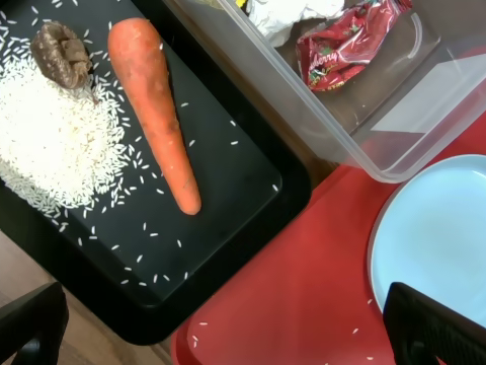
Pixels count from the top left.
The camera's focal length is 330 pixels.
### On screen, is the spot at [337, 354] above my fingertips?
no

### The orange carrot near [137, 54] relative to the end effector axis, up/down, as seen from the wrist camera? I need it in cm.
up: 5.2

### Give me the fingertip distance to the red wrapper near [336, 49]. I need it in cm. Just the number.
24.6

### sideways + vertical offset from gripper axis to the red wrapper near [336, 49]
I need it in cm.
right: 9.1, then up: 5.2

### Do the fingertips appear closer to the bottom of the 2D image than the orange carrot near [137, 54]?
yes

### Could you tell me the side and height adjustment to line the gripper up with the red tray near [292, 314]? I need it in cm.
right: 6.0, then down: 17.1

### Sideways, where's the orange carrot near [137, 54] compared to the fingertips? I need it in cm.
left: 6.2

